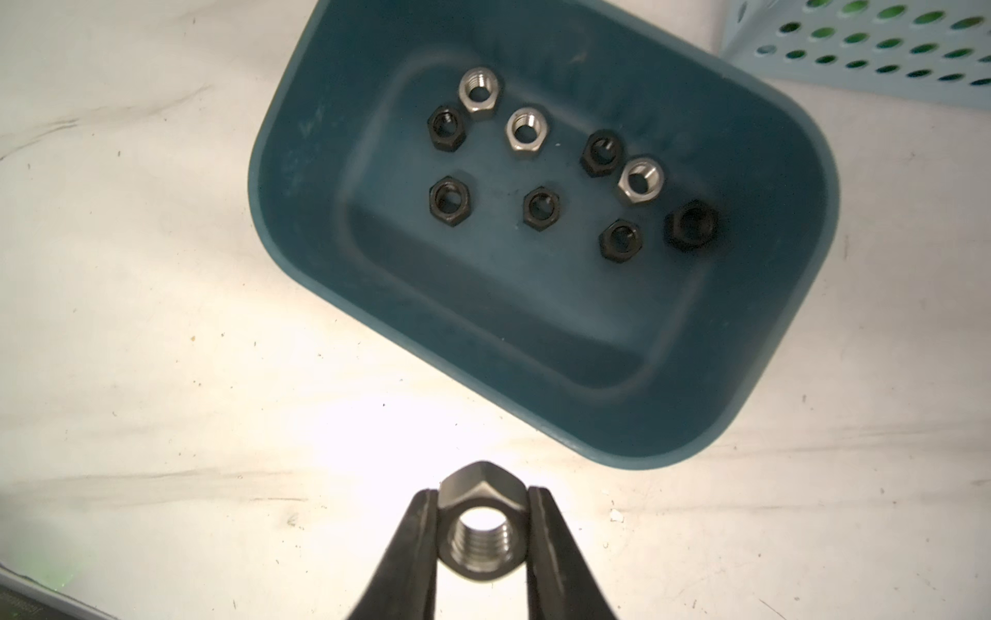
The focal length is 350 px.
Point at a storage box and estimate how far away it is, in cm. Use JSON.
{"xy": [509, 321], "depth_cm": 21.7}
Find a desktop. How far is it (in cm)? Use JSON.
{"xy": [161, 321], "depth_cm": 23.7}
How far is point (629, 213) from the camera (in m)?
0.21
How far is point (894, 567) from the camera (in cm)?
20.3
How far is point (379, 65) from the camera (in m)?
0.20
